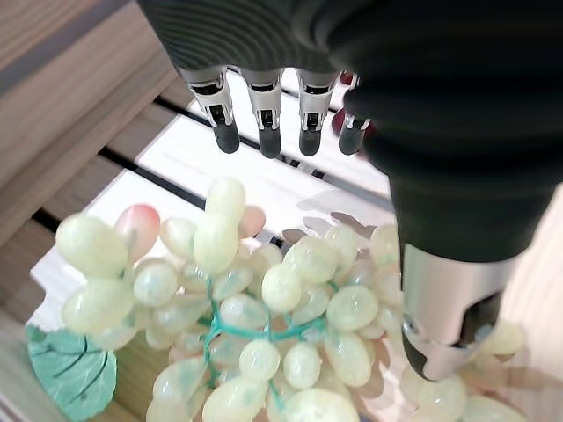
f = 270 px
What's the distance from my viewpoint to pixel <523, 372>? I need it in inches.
5.7
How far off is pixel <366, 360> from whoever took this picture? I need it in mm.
157
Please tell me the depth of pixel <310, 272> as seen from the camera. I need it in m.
0.141
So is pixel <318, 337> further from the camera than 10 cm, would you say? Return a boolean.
true
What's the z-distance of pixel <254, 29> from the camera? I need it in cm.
6.7
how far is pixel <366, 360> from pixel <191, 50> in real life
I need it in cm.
16.6
